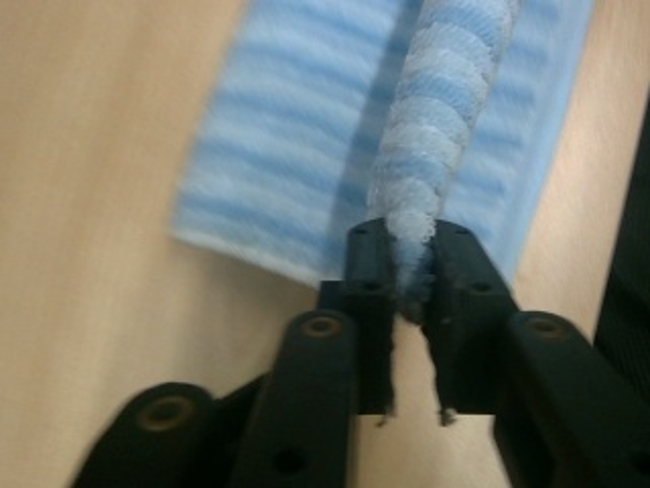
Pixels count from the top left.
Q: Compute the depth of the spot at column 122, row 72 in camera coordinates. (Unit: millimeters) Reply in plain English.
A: Relative to the camera, the spot at column 122, row 72 sits at a depth of 190 mm.
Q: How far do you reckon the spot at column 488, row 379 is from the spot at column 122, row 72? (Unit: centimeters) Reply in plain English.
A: The direct distance between the spot at column 488, row 379 and the spot at column 122, row 72 works out to 18.7 cm.
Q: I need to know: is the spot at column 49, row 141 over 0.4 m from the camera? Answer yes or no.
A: No.
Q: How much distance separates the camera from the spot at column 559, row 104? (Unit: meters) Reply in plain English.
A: Along the camera's viewing axis, the spot at column 559, row 104 is 0.164 m out.
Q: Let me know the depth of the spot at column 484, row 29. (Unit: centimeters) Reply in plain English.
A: The distance between the lens and the spot at column 484, row 29 is 12.5 cm.
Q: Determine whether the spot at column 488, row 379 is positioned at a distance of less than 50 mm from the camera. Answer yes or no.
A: No.
